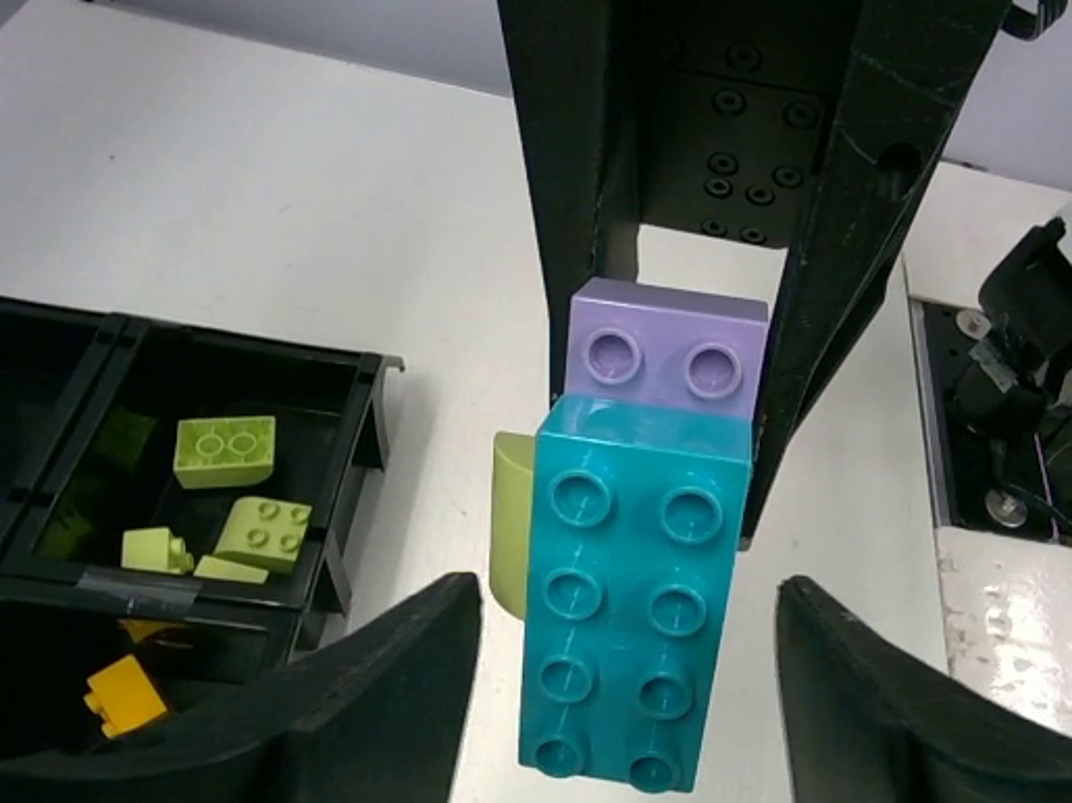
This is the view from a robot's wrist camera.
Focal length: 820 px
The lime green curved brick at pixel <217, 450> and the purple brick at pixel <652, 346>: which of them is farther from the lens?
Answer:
The lime green curved brick
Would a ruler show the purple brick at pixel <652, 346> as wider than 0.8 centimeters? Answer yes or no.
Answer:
Yes
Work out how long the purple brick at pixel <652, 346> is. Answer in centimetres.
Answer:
3.1 centimeters
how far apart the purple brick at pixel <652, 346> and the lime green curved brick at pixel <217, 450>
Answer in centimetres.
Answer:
38.2 centimeters
